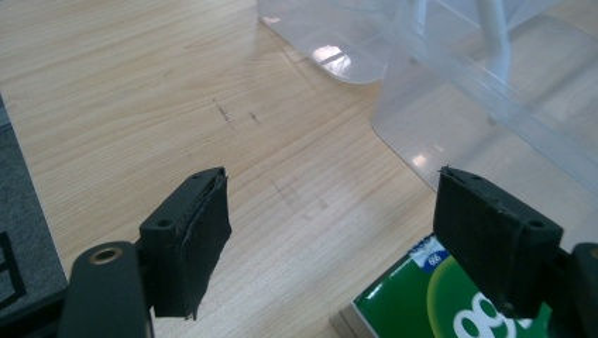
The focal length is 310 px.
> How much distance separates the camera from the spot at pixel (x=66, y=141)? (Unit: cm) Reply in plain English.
The depth of the spot at pixel (x=66, y=141) is 25 centimetres.
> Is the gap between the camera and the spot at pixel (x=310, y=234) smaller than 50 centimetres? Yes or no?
Yes.
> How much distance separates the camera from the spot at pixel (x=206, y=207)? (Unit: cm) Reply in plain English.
Seen from the camera, the spot at pixel (x=206, y=207) lies at a depth of 8 centimetres.
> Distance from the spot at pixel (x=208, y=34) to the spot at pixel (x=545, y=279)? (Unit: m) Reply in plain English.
Taking depth into account, the spot at pixel (x=545, y=279) and the spot at pixel (x=208, y=34) are 0.34 metres apart.
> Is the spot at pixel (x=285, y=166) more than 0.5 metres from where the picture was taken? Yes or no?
No.
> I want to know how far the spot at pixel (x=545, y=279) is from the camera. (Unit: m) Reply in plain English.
The distance from the camera to the spot at pixel (x=545, y=279) is 0.07 metres.
